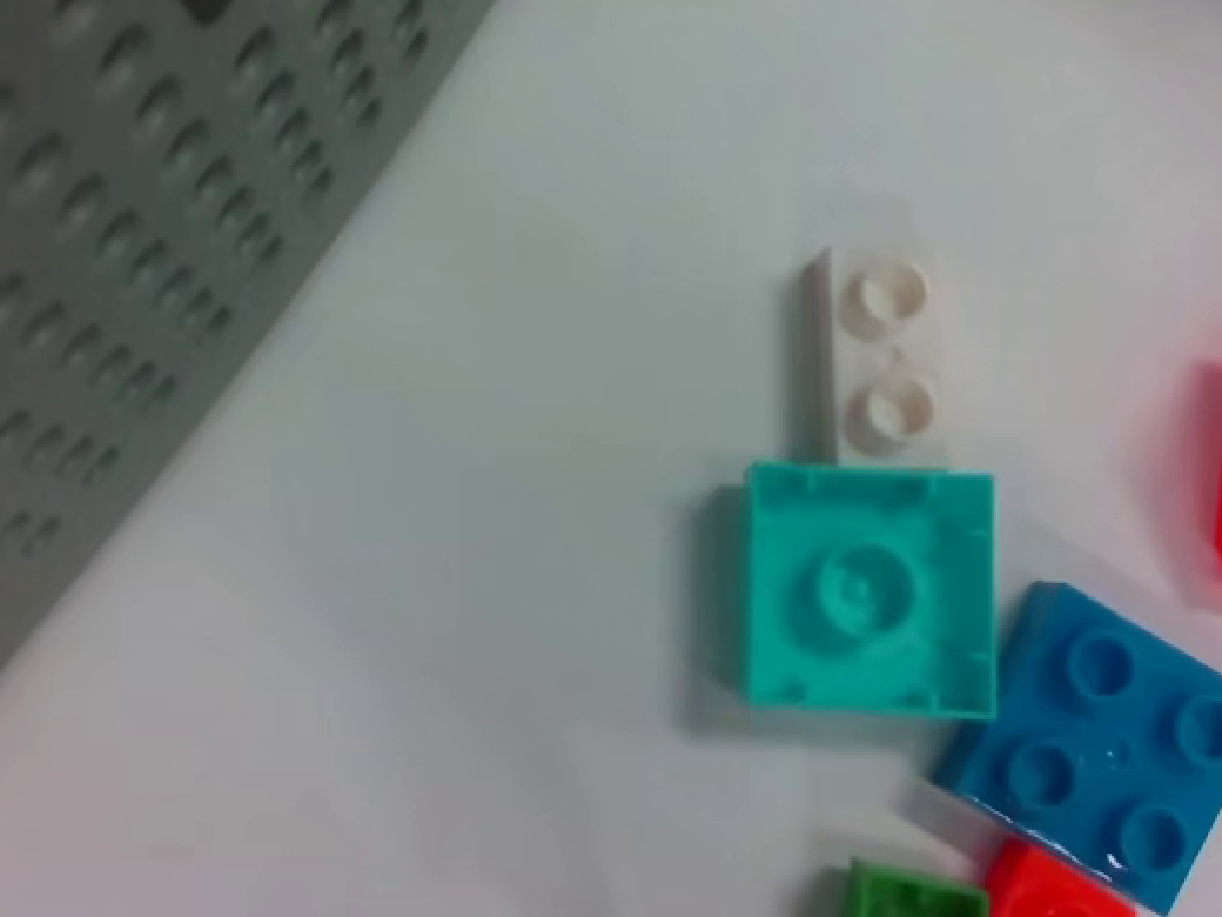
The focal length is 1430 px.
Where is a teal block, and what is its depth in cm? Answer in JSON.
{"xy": [851, 588], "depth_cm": 19.4}
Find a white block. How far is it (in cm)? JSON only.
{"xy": [877, 377], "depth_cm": 19.6}
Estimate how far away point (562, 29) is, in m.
0.213
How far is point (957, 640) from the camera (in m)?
0.190
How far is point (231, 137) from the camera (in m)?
0.136
